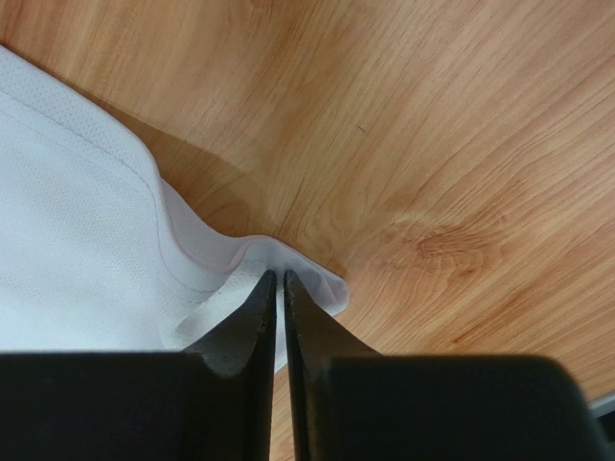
Is the point at (250, 73) more distant from the camera than 0.08m?
yes
Need depth of the point at (138, 102) from the camera. Answer in m.
0.117m
What depth would a depth sensor at the camera report for the point at (191, 127), in m?
0.121m
Is the point at (225, 203) nearer to the point the photo was taken from than the point at (601, 328)?
yes
